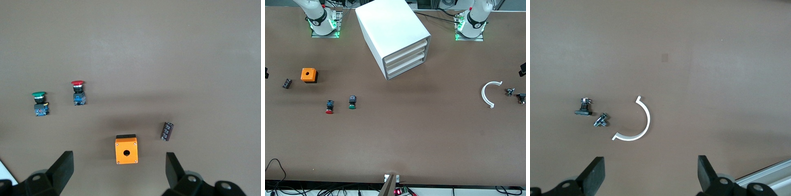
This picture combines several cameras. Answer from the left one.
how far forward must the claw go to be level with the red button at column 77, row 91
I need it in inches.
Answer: 14.0
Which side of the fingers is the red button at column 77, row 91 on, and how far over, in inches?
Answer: 6.3 left
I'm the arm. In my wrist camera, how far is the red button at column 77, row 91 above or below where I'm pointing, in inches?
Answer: 1.6 up
